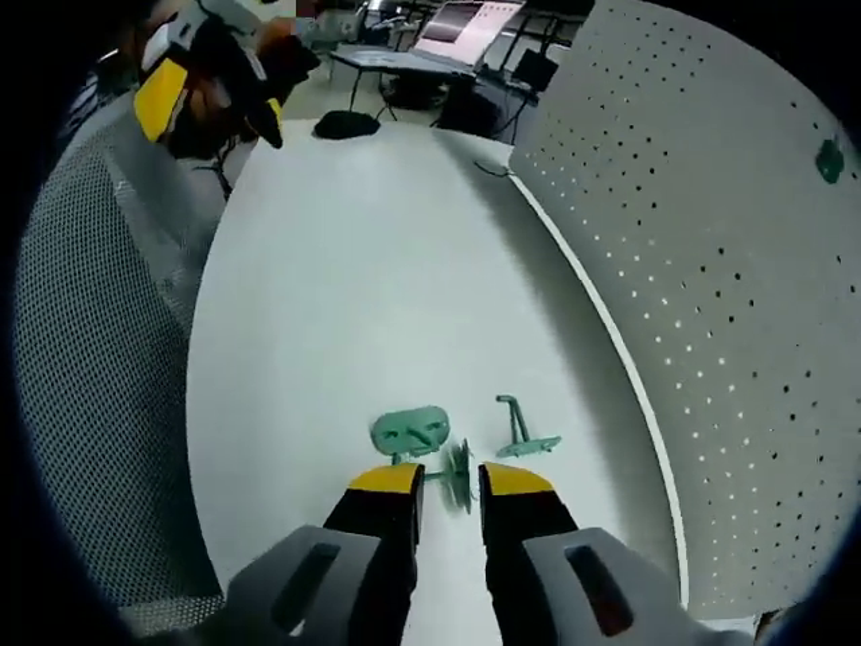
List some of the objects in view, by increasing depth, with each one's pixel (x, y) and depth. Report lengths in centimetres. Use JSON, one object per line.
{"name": "green plastic hook", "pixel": [454, 477], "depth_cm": 15.1}
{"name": "green plastic hook", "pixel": [423, 431], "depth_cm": 15.5}
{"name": "green plastic hook", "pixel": [522, 444], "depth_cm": 15.5}

